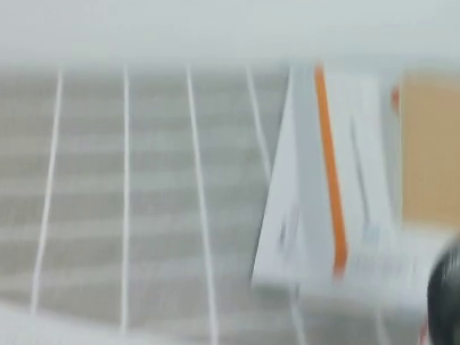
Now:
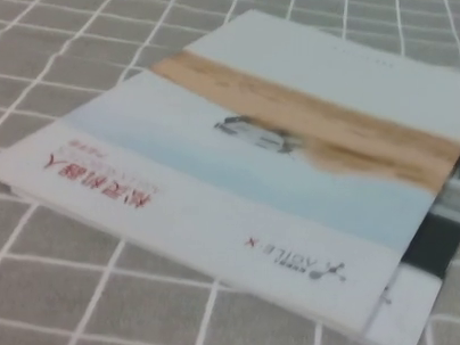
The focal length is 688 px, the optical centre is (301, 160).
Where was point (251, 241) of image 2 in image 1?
out of view
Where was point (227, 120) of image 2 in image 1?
out of view
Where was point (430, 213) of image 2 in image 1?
out of view
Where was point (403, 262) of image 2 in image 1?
out of view
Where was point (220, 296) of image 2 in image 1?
out of view
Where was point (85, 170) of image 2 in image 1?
out of view
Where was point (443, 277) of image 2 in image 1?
out of view
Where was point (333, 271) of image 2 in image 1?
out of view
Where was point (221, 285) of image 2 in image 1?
out of view
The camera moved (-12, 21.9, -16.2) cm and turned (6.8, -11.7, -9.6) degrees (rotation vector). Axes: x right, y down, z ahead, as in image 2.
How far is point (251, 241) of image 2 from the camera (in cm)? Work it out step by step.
Same point in image 1: out of view, so can't triangulate
Depth ≈ 34.4 cm
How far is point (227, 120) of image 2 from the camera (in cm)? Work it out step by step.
Same point in image 1: out of view, so can't triangulate
Depth ≈ 44.2 cm
